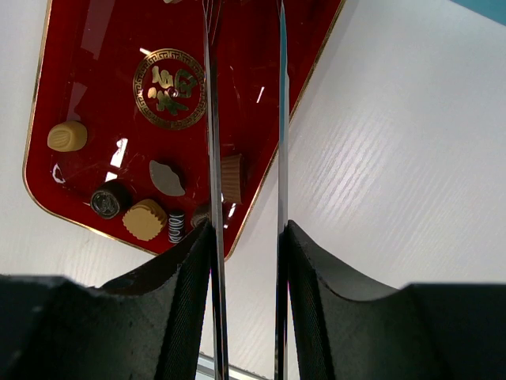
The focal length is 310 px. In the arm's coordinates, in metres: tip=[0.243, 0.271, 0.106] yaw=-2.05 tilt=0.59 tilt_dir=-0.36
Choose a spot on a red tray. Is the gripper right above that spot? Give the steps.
Red tray: pixel (103, 45)
Going straight down, the gripper lands at: (259, 185)
Error right in the picture ≈ -0.110 m
Error up in the picture ≈ 0.094 m
Picture right, in the arm's axes = (cos(yaw), sin(yaw)) = (cos(-2.05), sin(-2.05)) = (-0.461, -0.887)
Picture up, in the arm's axes = (-sin(yaw), cos(yaw)) = (0.887, -0.461)
Move = error right * picture right + error up * picture up = -0.110 * (-0.461, -0.887) + 0.094 * (0.887, -0.461) = (0.134, 0.054) m
Target = tip + move = (0.243, 0.271) + (0.134, 0.054) = (0.377, 0.325) m
Length of the move = sqrt(0.134^2 + 0.054^2) = 0.144 m
Lined up (within 0.02 m)? 0.144 >= 0.02, so no
